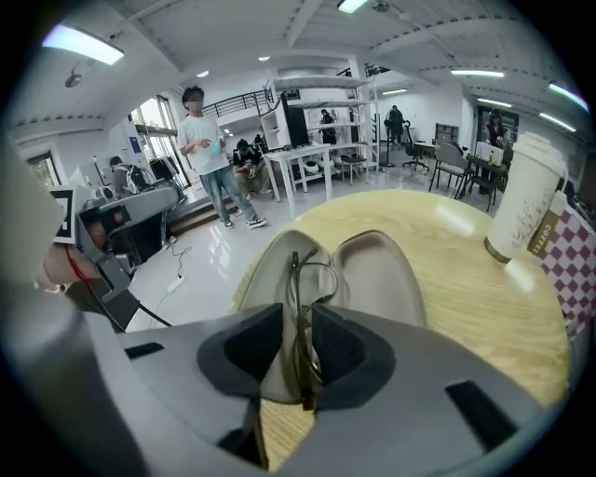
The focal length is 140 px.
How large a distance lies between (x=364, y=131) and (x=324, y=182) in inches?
63.13

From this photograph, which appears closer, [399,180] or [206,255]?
[206,255]

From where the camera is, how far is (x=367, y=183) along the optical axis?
220.6cm

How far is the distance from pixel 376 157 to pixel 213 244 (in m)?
3.360

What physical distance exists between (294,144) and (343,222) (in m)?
1.101

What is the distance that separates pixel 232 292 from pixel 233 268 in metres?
0.267

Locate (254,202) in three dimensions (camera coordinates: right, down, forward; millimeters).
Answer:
(-770, -615, 2444)

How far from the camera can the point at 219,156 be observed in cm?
130.4

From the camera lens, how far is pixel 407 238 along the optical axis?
19.4 centimetres

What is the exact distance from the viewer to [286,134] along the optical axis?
1061mm

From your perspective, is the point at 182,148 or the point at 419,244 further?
the point at 182,148

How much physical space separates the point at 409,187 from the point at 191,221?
12.404 feet

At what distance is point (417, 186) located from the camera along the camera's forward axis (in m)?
1.866

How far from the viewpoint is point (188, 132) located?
3.404ft

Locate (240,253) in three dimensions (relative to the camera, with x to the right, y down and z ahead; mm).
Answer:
(-597, 181, 1420)

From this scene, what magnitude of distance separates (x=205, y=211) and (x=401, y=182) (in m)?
3.622

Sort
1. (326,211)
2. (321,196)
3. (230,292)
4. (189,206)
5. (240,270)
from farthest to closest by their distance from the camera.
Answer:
(189,206) > (321,196) > (240,270) > (230,292) > (326,211)

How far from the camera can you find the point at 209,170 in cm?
132.2

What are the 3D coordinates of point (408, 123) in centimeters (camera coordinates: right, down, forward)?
(248.2, -253.7, 213.9)

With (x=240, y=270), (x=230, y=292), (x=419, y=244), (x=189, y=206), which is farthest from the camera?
(x=189, y=206)

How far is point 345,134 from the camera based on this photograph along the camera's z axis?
4276 mm

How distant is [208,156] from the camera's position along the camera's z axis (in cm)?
124.1
